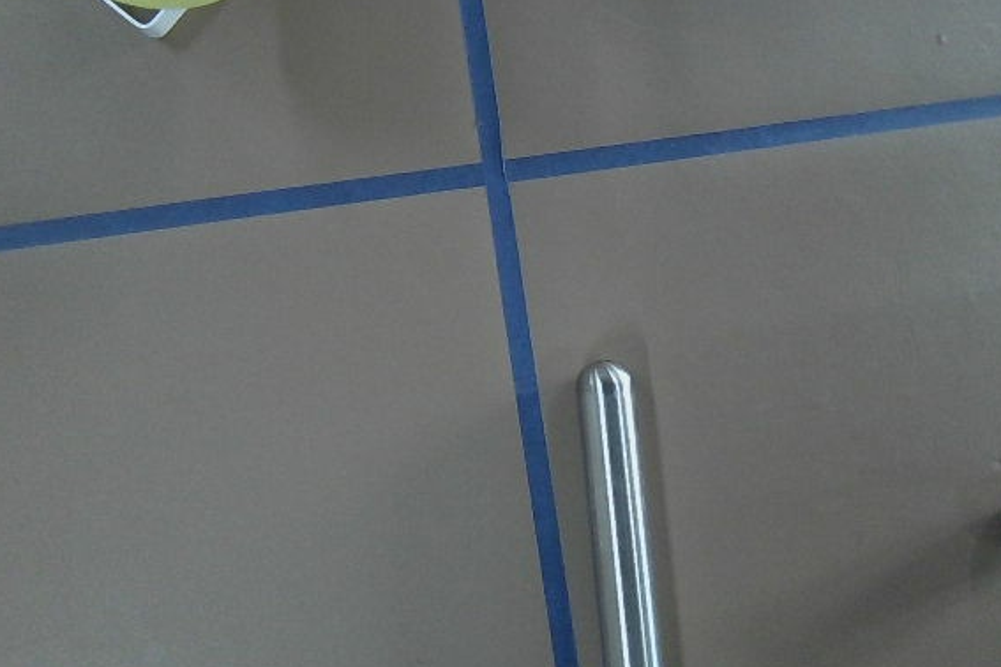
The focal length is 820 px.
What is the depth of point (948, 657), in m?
0.36
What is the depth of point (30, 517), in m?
0.32
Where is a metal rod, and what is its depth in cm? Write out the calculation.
Pixel: (615, 479)
Endpoints: (594, 529), (647, 524)
Span in the image = sqrt((647 - 594)**2 + (529 - 524)**2) = 53 px
Physical span ~ 2.2 cm
Distance from the camera = focal length * physical span / span in the image = 820 * 2.2 / 53 = 34.0 cm
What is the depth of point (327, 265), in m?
0.33
